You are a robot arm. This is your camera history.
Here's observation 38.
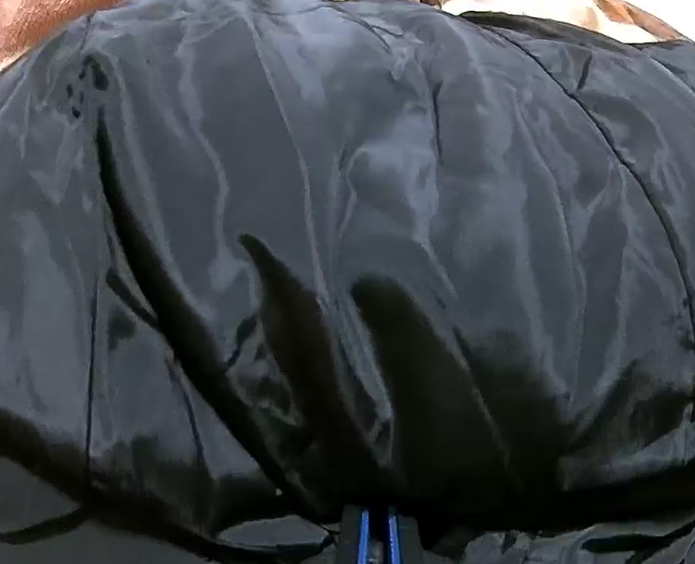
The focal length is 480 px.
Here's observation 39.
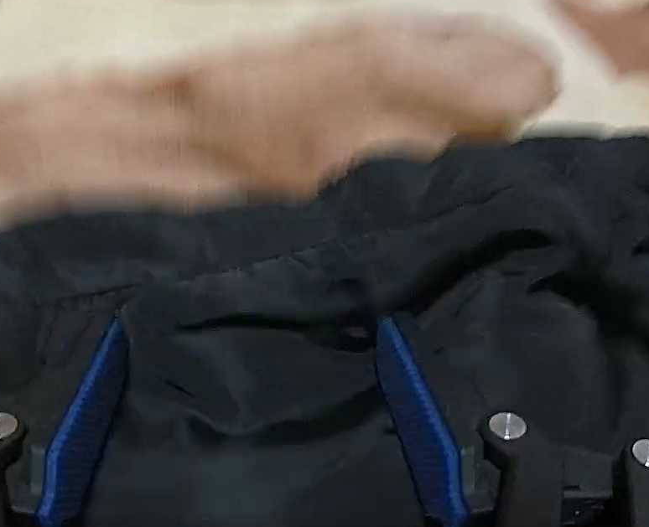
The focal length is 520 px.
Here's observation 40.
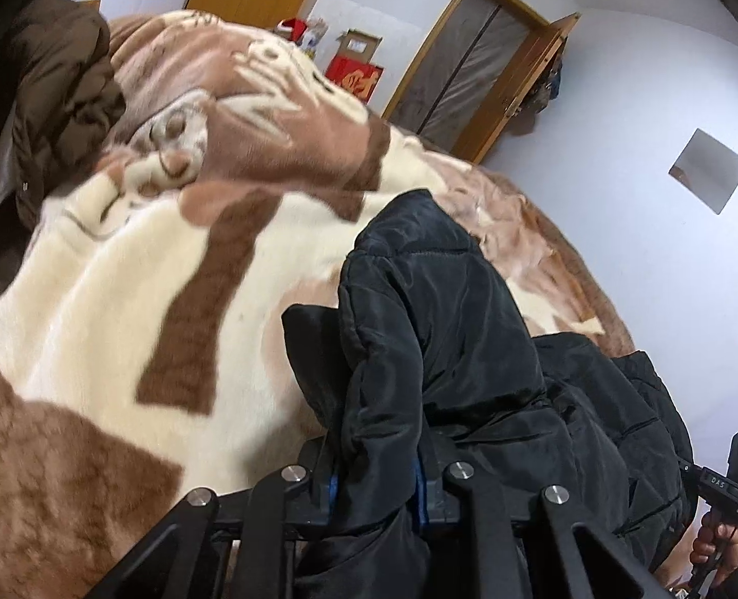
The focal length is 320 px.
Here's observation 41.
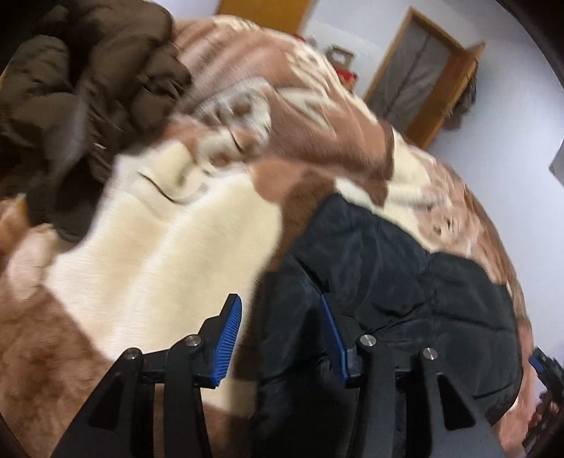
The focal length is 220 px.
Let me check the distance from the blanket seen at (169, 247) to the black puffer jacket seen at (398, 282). about 8.3 inches
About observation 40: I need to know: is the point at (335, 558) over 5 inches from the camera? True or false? false
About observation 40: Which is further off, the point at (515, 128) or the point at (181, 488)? the point at (515, 128)
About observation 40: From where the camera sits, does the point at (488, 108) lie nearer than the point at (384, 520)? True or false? false
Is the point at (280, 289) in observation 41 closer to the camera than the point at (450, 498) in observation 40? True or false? false
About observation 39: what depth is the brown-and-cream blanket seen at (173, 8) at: about 11.3 inches
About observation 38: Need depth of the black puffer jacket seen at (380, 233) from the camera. about 3.6 inches
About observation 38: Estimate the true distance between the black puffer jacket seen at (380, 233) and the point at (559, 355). about 1.6 inches
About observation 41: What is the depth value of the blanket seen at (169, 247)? about 7.8 inches
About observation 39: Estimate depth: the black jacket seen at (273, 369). about 4.2 inches
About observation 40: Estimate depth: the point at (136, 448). about 6.4 inches
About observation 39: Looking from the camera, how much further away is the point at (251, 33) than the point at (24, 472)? about 8.5 inches
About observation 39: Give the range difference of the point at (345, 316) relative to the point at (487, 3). about -8.7 inches
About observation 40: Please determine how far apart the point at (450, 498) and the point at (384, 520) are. about 0.7 inches
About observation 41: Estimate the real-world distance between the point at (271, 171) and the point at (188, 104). about 9.7 inches
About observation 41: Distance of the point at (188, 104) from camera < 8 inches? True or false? false
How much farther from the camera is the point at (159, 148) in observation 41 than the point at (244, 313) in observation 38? 6.3 inches
